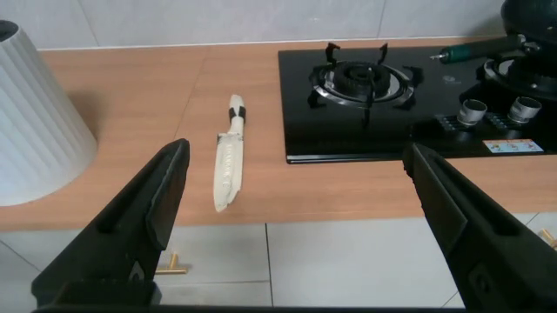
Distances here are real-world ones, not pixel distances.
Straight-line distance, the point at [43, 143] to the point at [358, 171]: 431 millimeters.
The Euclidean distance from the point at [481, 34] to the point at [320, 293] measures 822 millimeters.
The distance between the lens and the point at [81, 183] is 417 millimeters.
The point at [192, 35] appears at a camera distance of 766 millimeters.
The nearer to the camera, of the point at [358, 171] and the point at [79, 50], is the point at [358, 171].
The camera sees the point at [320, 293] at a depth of 626 millimeters.
